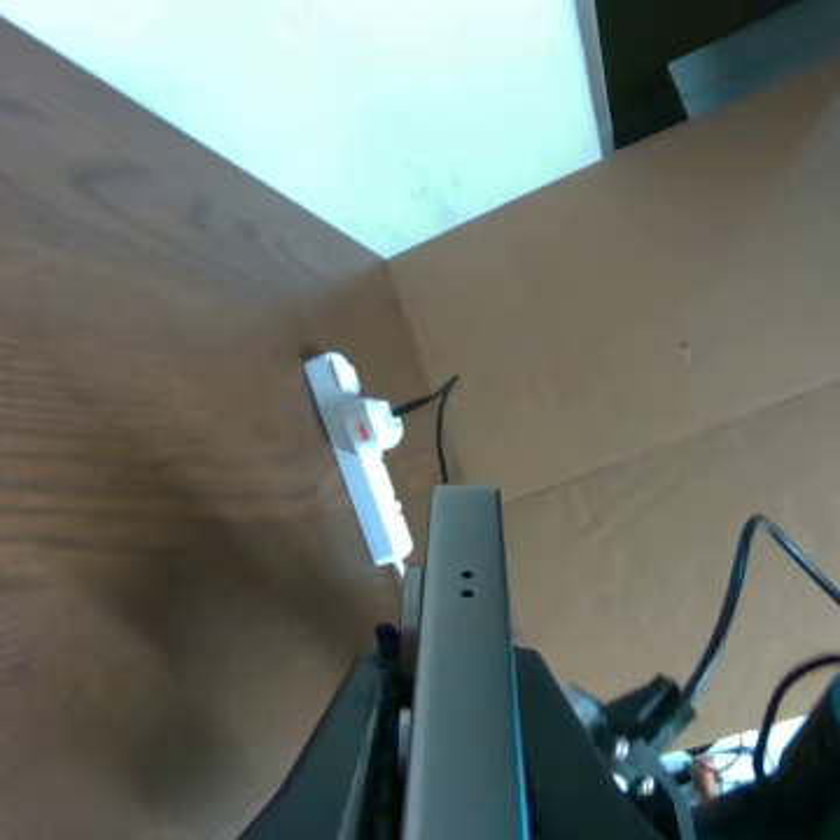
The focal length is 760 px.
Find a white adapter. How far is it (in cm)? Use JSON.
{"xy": [365, 430], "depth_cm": 71.0}
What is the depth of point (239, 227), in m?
0.72
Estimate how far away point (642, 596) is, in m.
1.05
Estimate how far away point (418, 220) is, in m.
1.08
